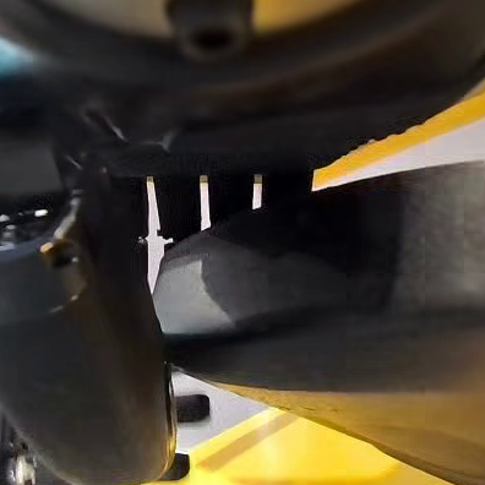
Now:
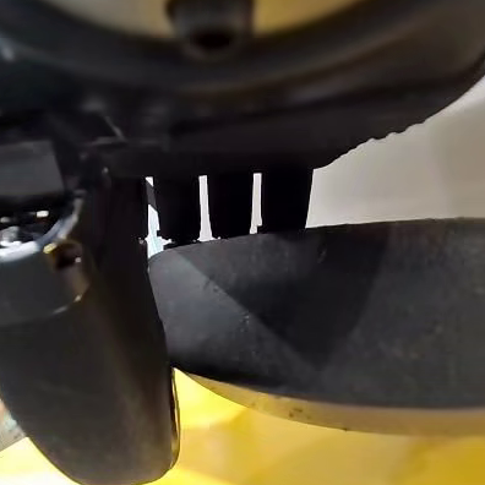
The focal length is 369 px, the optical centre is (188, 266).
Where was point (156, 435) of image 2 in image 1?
on the gripper
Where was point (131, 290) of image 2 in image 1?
on the gripper
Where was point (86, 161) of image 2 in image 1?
on the gripper
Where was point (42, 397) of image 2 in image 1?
on the gripper
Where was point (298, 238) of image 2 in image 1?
on the gripper
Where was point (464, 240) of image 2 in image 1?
moved
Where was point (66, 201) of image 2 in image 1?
on the gripper
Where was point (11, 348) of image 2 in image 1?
on the gripper
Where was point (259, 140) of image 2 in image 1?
on the gripper
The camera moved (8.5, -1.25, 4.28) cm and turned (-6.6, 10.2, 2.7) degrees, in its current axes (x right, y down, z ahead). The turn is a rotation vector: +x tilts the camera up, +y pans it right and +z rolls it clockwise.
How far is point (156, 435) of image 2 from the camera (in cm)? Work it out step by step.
Same point in image 1: it moves with the camera, so can't triangulate
Estimated depth ≈ 8.4 cm
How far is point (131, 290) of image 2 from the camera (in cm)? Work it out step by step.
Same point in image 1: it moves with the camera, so can't triangulate
Estimated depth ≈ 7.1 cm
